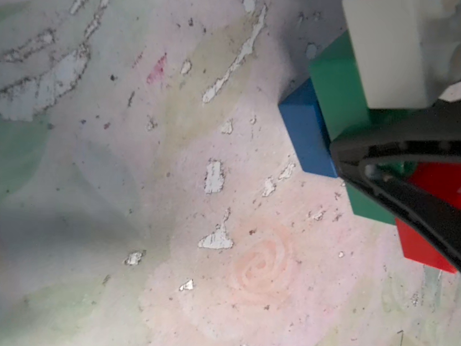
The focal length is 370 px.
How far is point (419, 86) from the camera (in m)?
0.098
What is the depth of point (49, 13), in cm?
10.3
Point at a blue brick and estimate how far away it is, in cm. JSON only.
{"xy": [301, 116], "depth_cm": 14.4}
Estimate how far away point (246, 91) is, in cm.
14.0
